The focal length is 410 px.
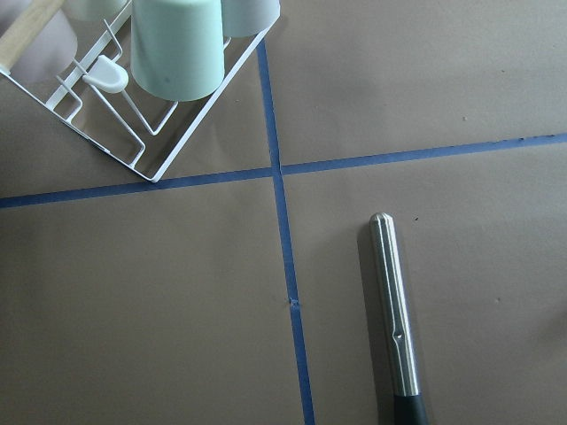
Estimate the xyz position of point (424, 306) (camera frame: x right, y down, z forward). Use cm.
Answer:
(14.1, 9.2, 41.3)

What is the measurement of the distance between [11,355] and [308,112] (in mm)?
374

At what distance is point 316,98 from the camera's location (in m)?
0.433

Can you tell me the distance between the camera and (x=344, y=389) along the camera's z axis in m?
0.400

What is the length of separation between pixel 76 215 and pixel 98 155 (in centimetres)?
6.4

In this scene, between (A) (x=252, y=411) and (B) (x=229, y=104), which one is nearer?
(A) (x=252, y=411)

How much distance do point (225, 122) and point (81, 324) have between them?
243mm

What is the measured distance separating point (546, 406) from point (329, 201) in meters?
0.297

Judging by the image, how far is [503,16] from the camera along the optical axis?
0.455m

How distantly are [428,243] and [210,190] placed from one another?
0.228m

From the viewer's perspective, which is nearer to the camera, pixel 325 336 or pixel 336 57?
pixel 325 336

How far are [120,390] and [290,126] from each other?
307 millimetres

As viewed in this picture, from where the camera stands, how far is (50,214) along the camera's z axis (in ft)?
1.329

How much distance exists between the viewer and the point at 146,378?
39.2 centimetres

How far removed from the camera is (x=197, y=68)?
12.27 inches

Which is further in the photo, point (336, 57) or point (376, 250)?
point (336, 57)

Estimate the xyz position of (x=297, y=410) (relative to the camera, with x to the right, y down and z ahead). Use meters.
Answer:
(0.013, 0.188, 0.395)

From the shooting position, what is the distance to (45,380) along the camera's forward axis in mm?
387

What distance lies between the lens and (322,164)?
42.6 centimetres

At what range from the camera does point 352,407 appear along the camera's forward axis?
1.306 feet

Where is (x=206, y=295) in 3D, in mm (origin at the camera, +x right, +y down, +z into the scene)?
(-75, 79, 404)
